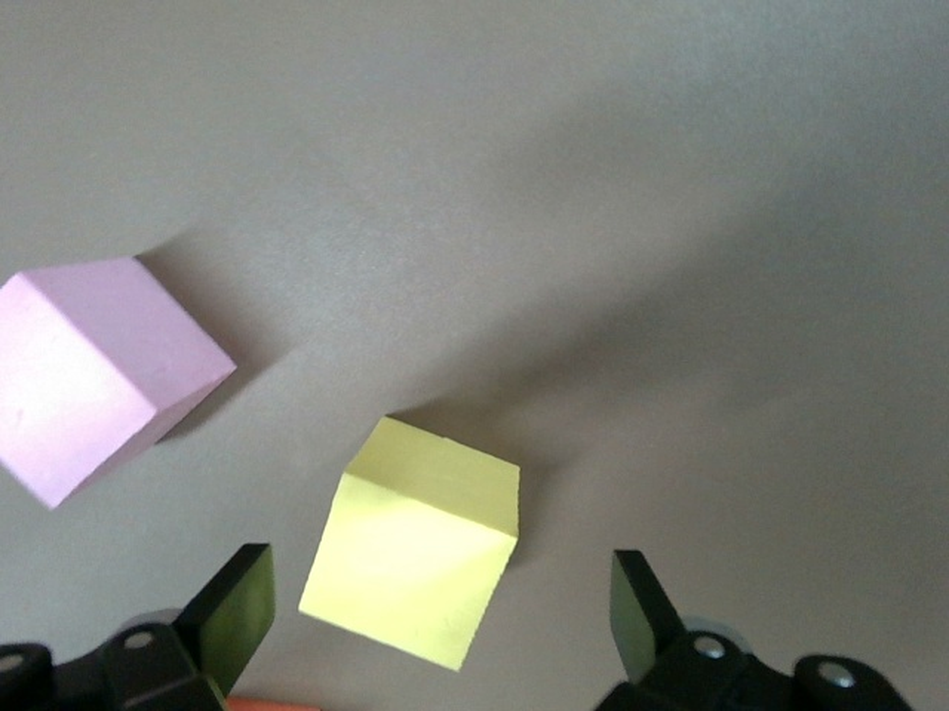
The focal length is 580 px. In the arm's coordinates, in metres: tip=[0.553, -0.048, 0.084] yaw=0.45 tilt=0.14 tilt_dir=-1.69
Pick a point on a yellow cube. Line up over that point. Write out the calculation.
Yellow cube: at (415, 539)
Spot straight below the gripper: (456, 523)
Gap right in the picture: about -0.014 m
Gap up in the picture: about -0.006 m
Picture right, in the arm's axes = (cos(yaw), sin(yaw)) = (cos(0.45), sin(0.45)) = (0.900, 0.435)
Picture up, in the arm's axes = (-sin(yaw), cos(yaw)) = (-0.435, 0.900)
Move = gap right * picture right + gap up * picture up = -0.014 * (0.900, 0.435) + (-0.006) * (-0.435, 0.900) = (-0.010, -0.011) m
Goal = tip + move = (0.553, -0.048) + (-0.010, -0.011) = (0.543, -0.059) m
Distance to move = sqrt((-0.010)^2 + (-0.011)^2) = 0.015 m
Lined up before the move (within 0.02 m)? 0.015 < 0.02, so yes
